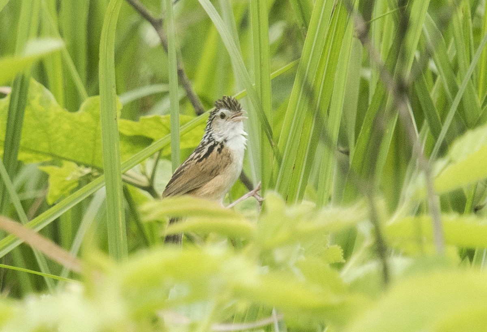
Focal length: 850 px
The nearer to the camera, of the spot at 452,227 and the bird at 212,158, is the spot at 452,227.
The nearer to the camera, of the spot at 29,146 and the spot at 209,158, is the spot at 29,146.
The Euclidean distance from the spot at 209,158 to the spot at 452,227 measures 0.363 metres.
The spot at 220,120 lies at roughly 0.611 metres from the camera.
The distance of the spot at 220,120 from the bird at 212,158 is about 0.045 metres.
